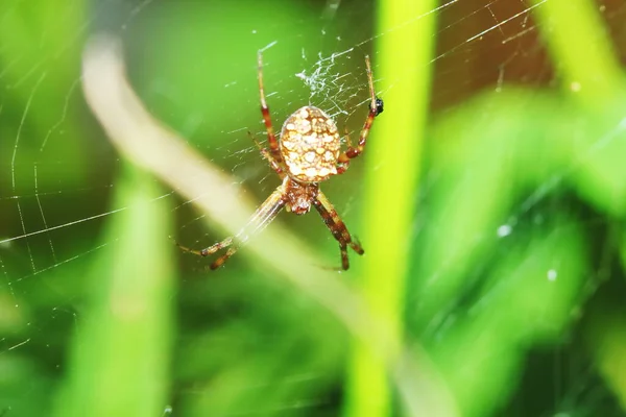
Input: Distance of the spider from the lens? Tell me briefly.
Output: Approximately 8.6 centimeters.
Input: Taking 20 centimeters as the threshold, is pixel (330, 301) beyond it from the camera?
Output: No.
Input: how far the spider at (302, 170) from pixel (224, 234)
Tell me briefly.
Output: Best guess: 1.2 centimeters.
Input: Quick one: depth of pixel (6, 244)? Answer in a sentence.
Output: It's roughly 8.6 centimeters from the lens.
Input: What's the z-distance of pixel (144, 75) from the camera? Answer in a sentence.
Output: The depth is 9.5 centimeters.
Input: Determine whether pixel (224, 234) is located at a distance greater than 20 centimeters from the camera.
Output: No.
